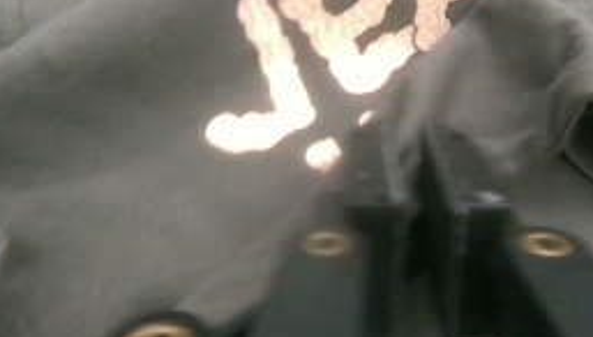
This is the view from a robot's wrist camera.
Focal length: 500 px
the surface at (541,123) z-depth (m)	0.11
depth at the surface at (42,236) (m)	0.10
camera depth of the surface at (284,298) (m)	0.06
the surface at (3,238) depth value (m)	0.10
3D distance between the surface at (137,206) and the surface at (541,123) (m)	0.09
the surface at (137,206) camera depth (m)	0.10
